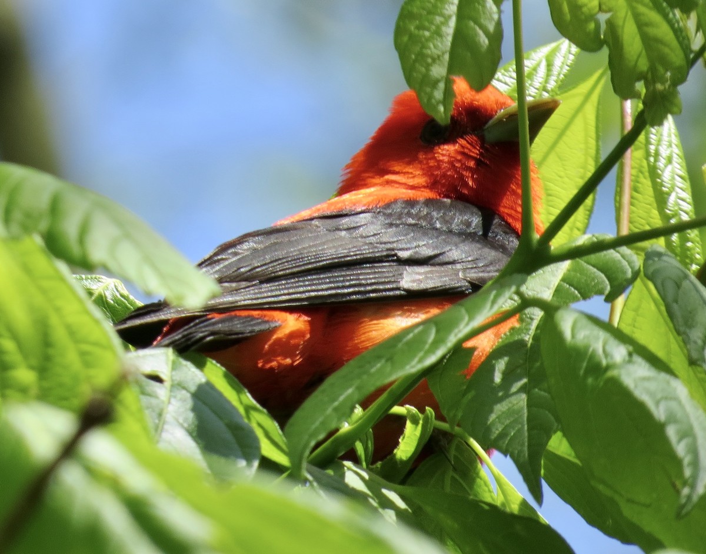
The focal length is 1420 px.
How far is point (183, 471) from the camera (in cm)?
13.3
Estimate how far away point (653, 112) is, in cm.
18.5
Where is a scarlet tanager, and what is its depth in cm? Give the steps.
Location: (363, 254)
Endpoints: (145, 346), (558, 102)
Size in pixels = sqrt((558 - 145)**2 + (346 - 102)**2) = 480 px
Physical size ~ 9.0 cm
Distance from the camera = focal length * physical size / size in pixels = 1420 * 9.0 / 480 = 26.6 cm
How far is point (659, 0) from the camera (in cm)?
18.3
